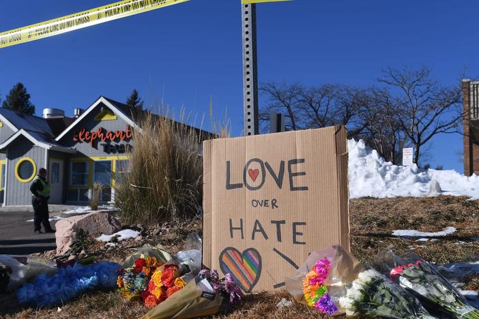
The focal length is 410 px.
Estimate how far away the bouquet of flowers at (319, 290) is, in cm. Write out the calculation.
Edge pixels: (323, 257), (331, 315)
Actual span ~ 34.8 cm
Apparent span = sqrt((331 - 323)**2 + (315 - 257)**2) = 59 px
Distance from the camera = focal length * actual span / apparent span = 410 * 34.8 / 59 = 241.8 cm
